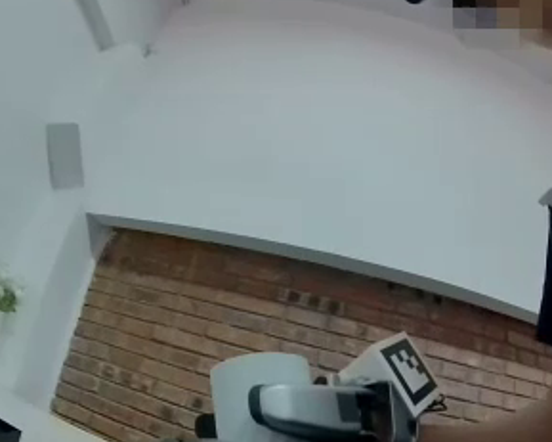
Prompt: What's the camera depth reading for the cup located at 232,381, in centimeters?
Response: 19.1

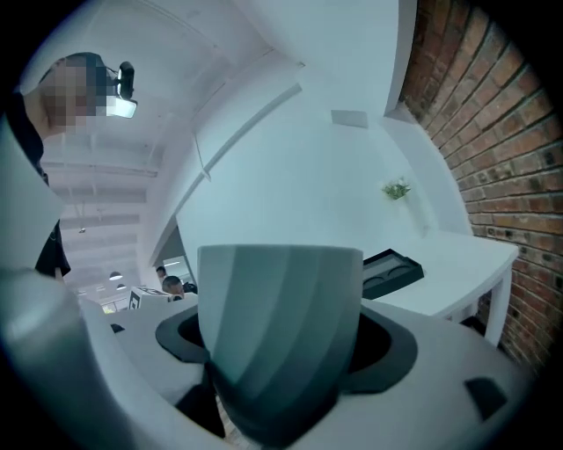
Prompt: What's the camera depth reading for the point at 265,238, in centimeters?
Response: 101.1

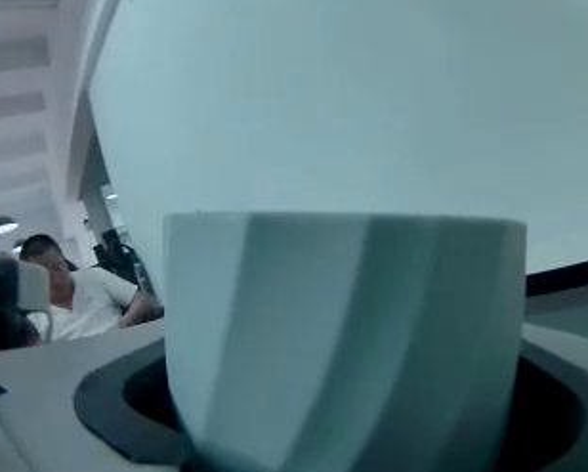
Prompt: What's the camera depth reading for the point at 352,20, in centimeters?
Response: 39.0

